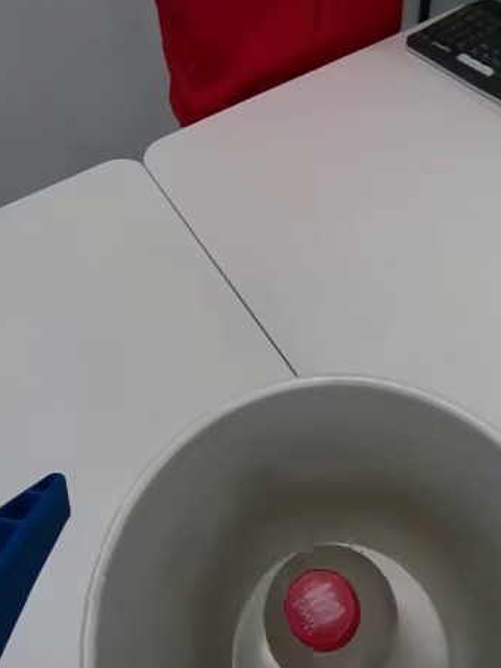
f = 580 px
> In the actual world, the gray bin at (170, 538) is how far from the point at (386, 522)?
From the gray bin at (170, 538) to the point at (386, 522) it is 6.0 inches.
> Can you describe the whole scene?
A large round, pale container stands on white tabletops, with a round red object inside it. A blue piece pokes in from the left edge. Behind the tables are something red, a gray surface and part of a black keyboard.
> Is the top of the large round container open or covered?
Open
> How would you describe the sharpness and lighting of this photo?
The photo is slightly soft, with fairly even, muted indoor lighting.
